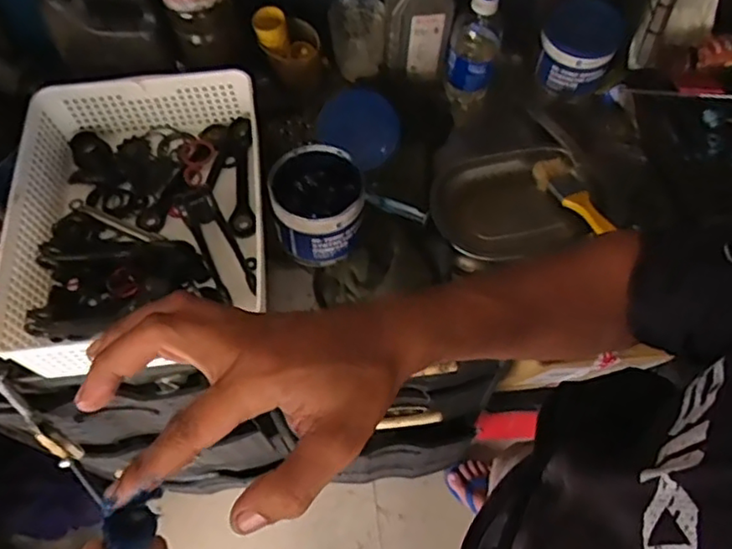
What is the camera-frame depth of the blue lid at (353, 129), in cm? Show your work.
Edge pixels: (326, 102), (396, 150)
Actual span across the view ≈ 10.9 cm
Apparent span = √((396 - 326)² + (150 - 102)²) = 85 px
Focal length ≈ 620 px
Depth = focal length · actual span / apparent span = 620 · 10.9 / 85 = 79.5 cm
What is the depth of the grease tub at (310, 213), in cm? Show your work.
Edge pixels: (316, 143), (316, 268)
Actual span across the view ≈ 13.9 cm
Apparent span = 268 - 143 = 125 px
Depth = focal length · actual span / apparent span = 620 · 13.9 / 125 = 68.9 cm
